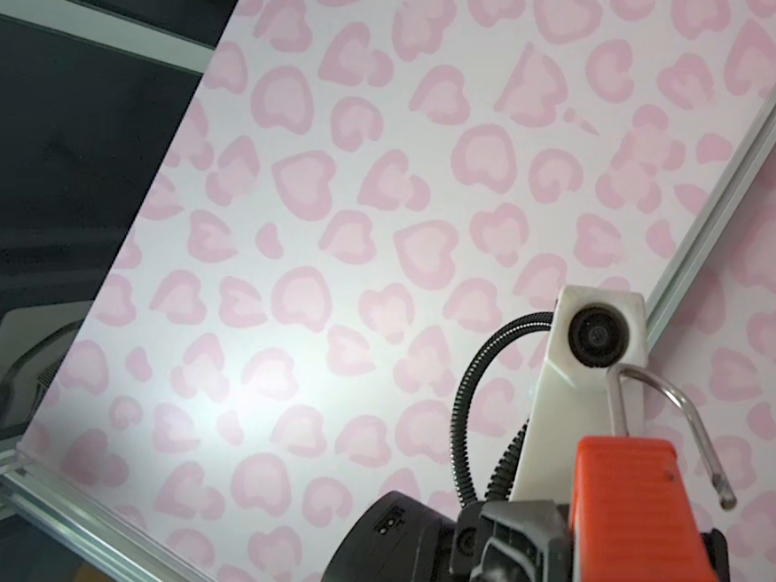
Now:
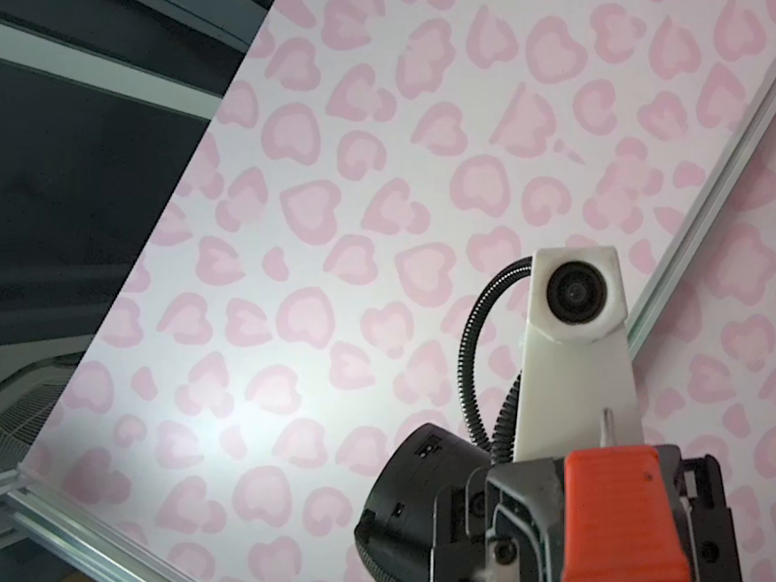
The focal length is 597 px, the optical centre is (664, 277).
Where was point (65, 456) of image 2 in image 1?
[62, 437]
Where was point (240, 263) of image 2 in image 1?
[233, 239]
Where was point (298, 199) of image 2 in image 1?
[291, 171]
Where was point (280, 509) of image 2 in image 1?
[279, 498]
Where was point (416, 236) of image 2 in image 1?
[416, 213]
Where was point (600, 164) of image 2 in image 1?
[616, 135]
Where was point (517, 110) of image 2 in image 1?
[524, 74]
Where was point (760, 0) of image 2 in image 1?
out of view
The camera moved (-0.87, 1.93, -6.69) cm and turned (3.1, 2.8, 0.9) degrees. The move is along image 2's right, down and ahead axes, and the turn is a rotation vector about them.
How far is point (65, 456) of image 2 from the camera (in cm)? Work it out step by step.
Match in image 1: (62, 437)
Lens distortion: small, but non-square pixels can throw off triangulation
Depth by eye ~ 69.9 cm
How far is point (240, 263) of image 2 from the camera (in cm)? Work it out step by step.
Match in image 1: (233, 239)
Lens distortion: small
With the camera's turn undone = (233, 239) rotated by (-3.1, -2.8, -0.9) degrees = (187, 278)
Parallax in x = 187 - 240 = -53 px
Pixels from centre = 187 - 664 = -477 px
Depth = (focal length * move right - pixels from centre * move ahead) / parallax = (597 * (-0.87) - (-477) * (-6.69)) / (-53) = (-519.39 - 3191.13) / (-53) = -3710.52 / (-53) = 70.0 cm
